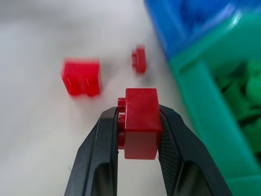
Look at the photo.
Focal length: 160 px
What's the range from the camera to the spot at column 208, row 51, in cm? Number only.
13.6
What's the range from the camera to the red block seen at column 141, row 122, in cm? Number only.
7.8
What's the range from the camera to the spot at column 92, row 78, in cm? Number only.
14.5
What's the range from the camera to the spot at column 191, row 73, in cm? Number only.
13.9
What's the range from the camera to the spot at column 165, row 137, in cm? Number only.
7.2
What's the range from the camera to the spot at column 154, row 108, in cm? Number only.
8.4
